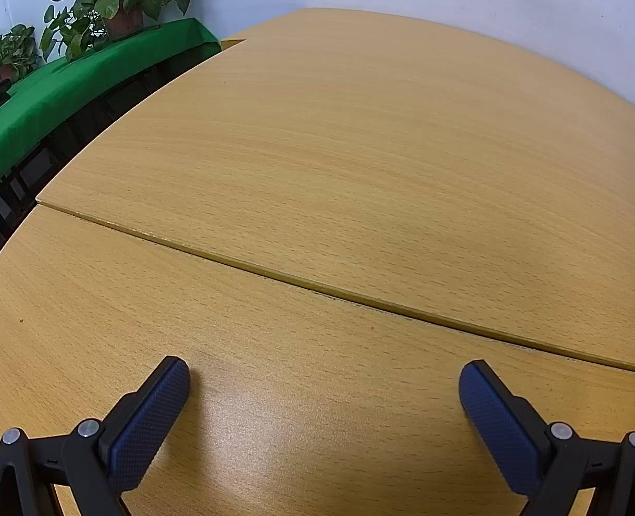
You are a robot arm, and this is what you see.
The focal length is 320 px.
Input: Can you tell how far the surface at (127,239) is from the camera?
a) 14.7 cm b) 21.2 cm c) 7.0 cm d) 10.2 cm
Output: a
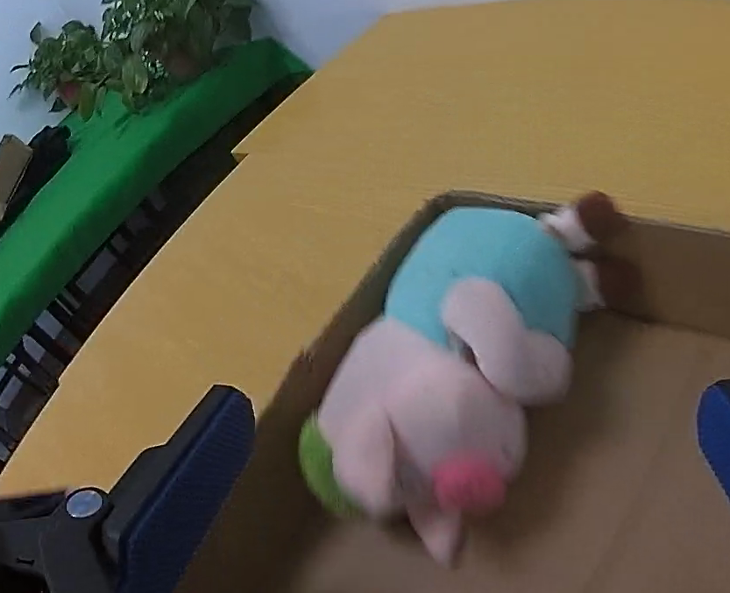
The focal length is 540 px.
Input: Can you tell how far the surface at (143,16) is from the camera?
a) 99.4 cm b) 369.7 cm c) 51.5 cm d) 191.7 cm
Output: a
